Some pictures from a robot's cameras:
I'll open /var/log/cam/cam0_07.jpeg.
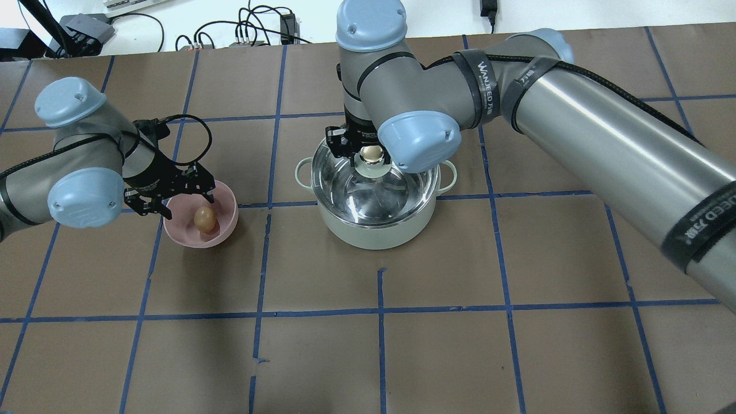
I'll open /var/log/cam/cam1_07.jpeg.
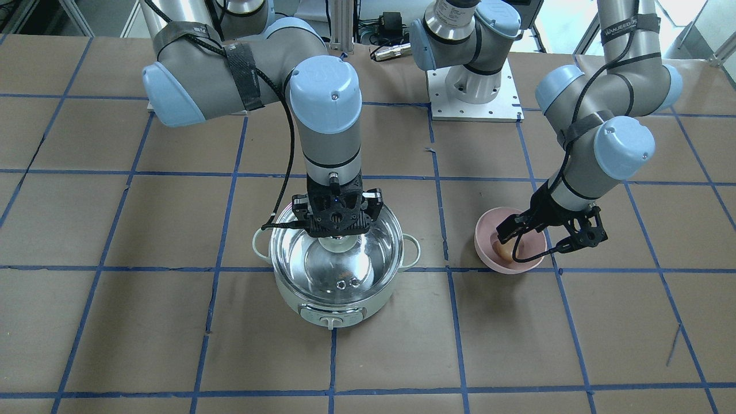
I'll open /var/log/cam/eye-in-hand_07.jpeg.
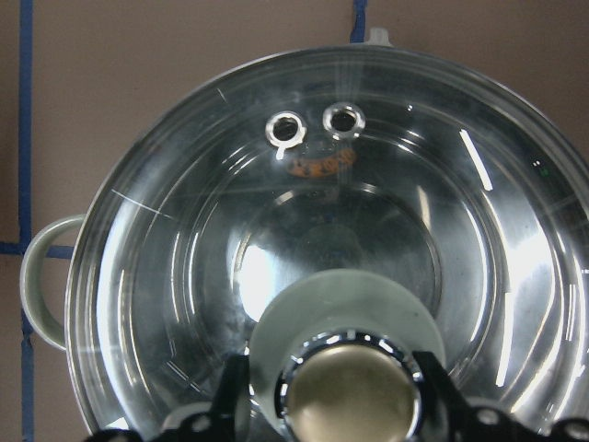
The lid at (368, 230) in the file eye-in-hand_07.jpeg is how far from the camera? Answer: approximately 25.2 cm
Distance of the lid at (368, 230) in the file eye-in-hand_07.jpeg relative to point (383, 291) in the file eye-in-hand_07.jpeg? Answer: approximately 10.1 cm
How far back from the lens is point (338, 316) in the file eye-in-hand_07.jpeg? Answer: approximately 14.7 cm
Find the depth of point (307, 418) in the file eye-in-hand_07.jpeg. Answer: approximately 12.8 cm
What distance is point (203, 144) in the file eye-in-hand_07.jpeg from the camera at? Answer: approximately 21.0 cm
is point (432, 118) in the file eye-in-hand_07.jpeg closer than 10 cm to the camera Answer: no
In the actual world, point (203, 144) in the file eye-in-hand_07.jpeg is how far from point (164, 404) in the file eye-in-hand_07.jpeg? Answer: approximately 12.9 cm
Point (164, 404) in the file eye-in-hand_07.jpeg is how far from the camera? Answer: approximately 20.8 cm
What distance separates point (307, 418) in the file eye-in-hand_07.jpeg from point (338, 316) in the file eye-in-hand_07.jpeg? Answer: approximately 3.4 cm
